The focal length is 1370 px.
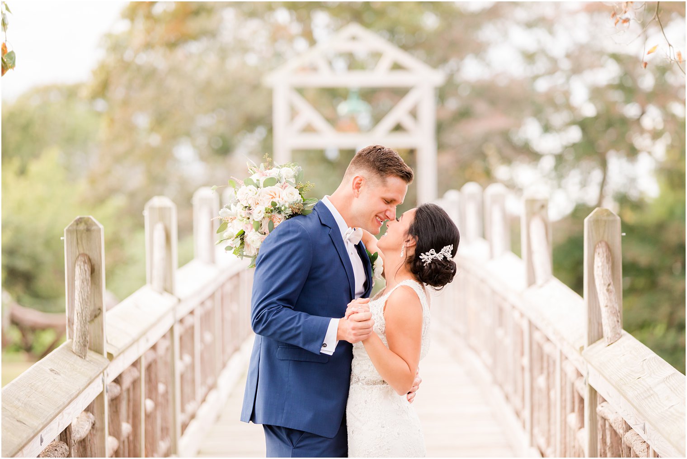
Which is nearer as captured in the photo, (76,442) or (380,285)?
(76,442)

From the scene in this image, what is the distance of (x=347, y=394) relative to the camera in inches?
185

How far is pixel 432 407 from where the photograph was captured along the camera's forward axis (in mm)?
10117

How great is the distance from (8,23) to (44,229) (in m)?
24.5

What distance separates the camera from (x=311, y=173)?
2969cm

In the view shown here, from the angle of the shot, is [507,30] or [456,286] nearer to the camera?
[456,286]

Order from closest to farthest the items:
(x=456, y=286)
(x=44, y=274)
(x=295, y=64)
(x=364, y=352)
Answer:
(x=364, y=352)
(x=456, y=286)
(x=295, y=64)
(x=44, y=274)

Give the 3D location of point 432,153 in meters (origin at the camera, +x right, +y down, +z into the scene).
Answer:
(1.14, -0.98, 17.56)

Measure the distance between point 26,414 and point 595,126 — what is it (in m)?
24.1

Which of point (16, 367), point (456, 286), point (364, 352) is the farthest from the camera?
point (16, 367)

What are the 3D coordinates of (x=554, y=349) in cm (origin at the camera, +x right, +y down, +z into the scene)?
(108, 62, 702)

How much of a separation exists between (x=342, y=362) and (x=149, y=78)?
83.5 ft

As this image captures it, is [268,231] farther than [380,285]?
No

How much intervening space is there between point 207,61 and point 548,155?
774cm

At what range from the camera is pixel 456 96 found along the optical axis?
29.8 metres

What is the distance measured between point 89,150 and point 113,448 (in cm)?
3627

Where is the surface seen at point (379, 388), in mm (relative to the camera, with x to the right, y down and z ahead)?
(123, 537, 4629)

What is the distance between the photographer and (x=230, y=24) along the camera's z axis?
101 ft

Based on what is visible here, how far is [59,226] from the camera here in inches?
1162

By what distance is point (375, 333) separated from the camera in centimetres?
435

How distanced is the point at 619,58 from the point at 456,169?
17.7ft

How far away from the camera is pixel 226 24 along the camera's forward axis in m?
30.7

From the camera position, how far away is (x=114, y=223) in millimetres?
31922
